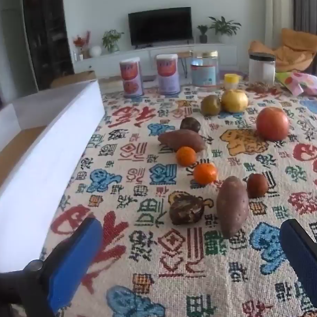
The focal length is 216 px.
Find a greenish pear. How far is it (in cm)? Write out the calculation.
Position in the image: (211, 105)
Edges: (208, 95), (211, 116)
Apparent span = √((211 - 208)² + (116 - 95)²) = 21 px
True span ≈ 4.8 cm
Depth = focal length × true span / apparent span = 216 × 4.8 / 21 = 49.4 cm
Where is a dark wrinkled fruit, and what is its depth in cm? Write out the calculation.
Position in the image: (187, 208)
Edges: (170, 206), (203, 214)
Apparent span = √((203 - 170)² + (214 - 206)²) = 34 px
True span ≈ 4.0 cm
Depth = focal length × true span / apparent span = 216 × 4.0 / 34 = 25.4 cm
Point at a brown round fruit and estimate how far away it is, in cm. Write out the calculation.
Position in the image: (257, 185)
Edges: (257, 173), (257, 197)
Apparent span = 197 - 173 = 24 px
True span ≈ 3.1 cm
Depth = focal length × true span / apparent span = 216 × 3.1 / 24 = 27.9 cm
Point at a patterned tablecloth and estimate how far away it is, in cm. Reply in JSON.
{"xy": [178, 269], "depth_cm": 20.2}
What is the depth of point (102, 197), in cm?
29.2
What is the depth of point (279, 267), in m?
0.191
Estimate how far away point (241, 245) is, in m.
0.219
